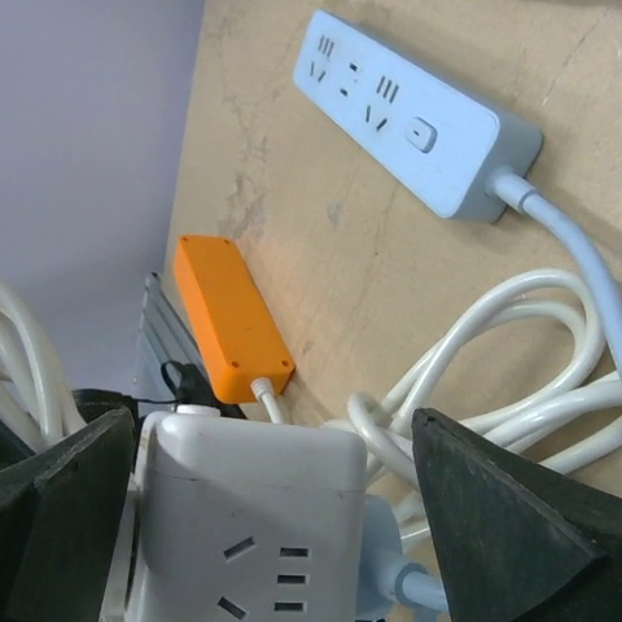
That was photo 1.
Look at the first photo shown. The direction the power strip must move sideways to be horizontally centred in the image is left.
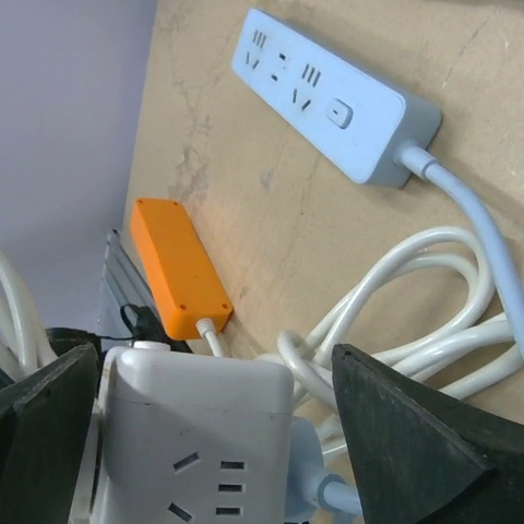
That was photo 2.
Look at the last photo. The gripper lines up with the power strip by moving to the right.
